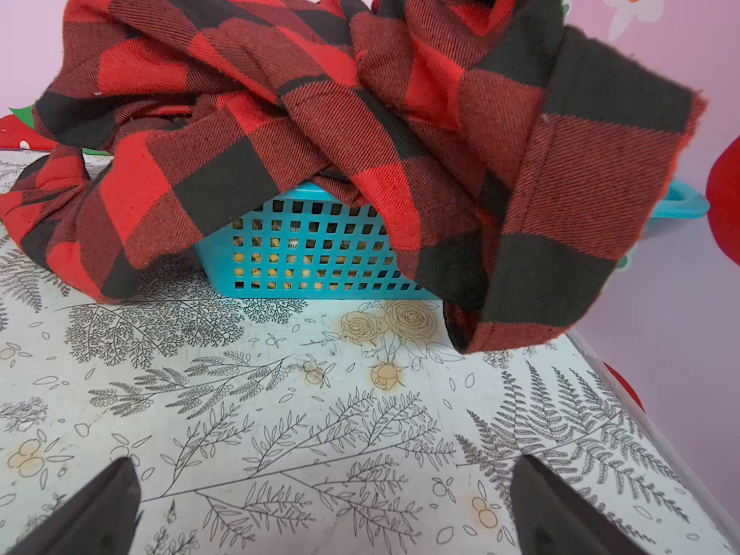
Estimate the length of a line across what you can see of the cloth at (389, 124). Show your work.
Real size: about 24.2 cm
Opposite edges: (55, 79), (673, 164)
Size in the image = sqrt((673 - 55)^2 + (164 - 79)^2) = 624 px
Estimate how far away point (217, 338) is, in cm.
24.4
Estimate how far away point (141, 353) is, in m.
0.228
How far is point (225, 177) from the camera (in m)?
0.164
